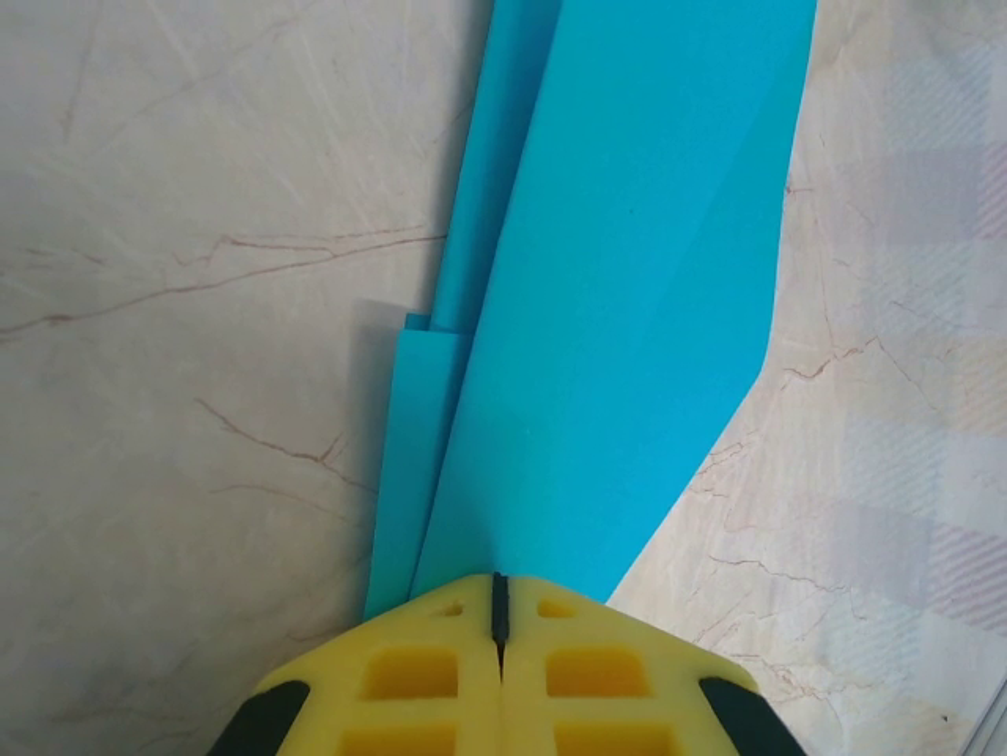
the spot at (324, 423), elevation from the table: 0.000 meters
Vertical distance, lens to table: 0.068 meters
